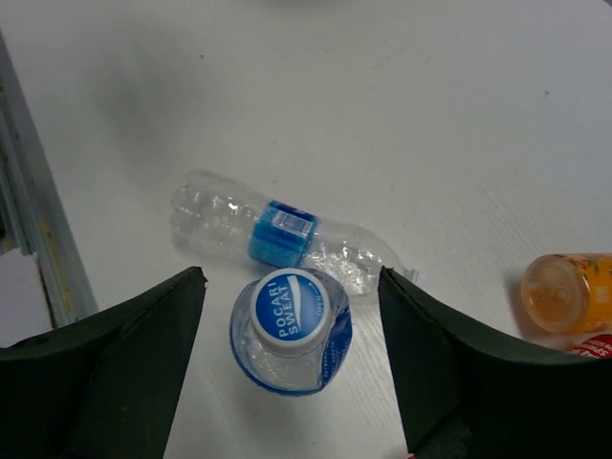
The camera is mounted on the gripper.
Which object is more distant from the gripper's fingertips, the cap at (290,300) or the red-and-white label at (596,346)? red-and-white label
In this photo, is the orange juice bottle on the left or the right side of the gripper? right
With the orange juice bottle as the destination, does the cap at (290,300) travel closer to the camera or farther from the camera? farther
